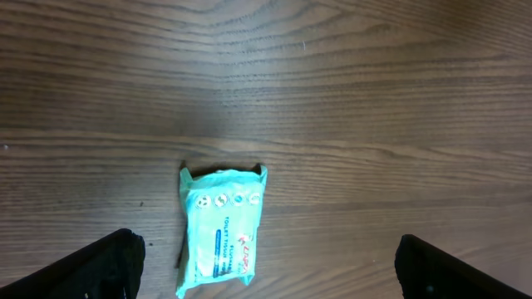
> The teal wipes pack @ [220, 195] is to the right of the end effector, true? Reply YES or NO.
NO.
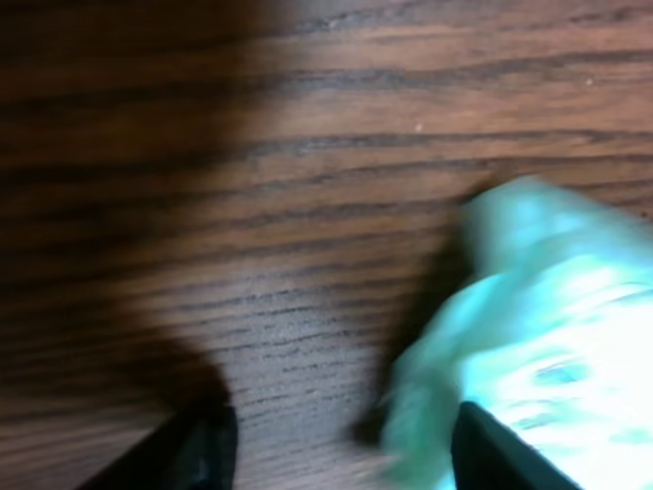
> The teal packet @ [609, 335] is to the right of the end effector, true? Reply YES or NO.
YES.
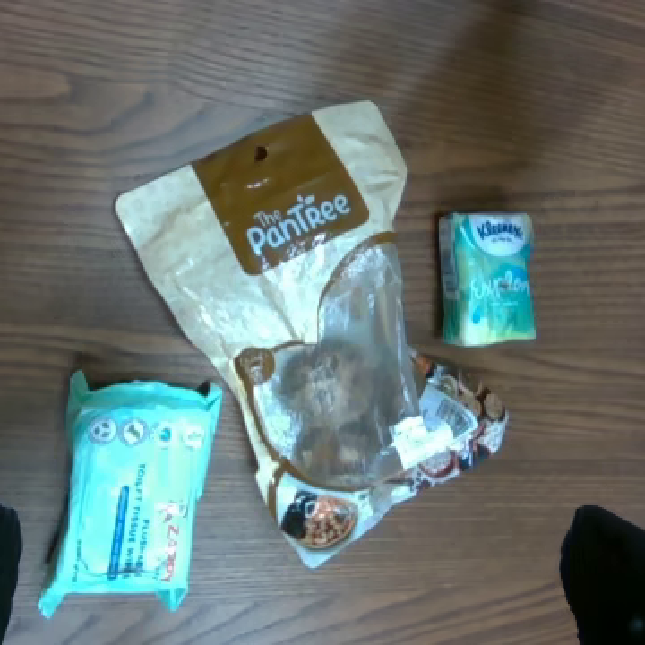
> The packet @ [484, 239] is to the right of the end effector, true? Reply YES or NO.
YES.
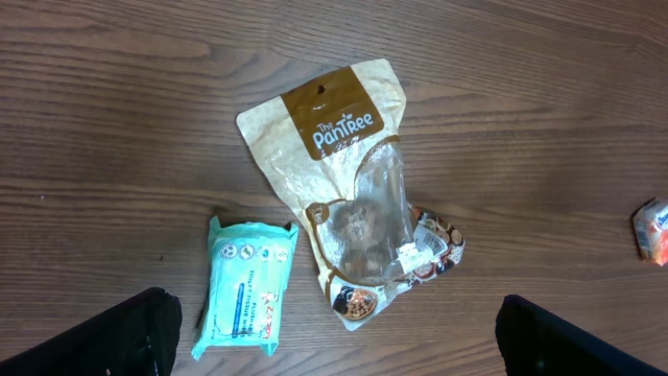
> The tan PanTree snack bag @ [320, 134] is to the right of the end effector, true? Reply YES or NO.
NO.
